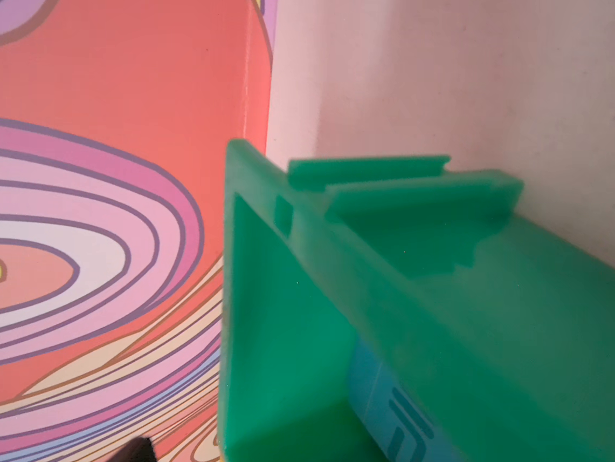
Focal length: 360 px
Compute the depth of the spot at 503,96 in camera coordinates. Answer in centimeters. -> 10.9 cm
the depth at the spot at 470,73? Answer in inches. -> 4.7 in
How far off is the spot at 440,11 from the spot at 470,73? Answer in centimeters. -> 2.5 cm
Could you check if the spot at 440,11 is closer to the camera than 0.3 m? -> yes
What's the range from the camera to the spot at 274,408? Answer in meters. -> 0.139 m
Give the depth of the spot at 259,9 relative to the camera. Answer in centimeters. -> 26.0 cm
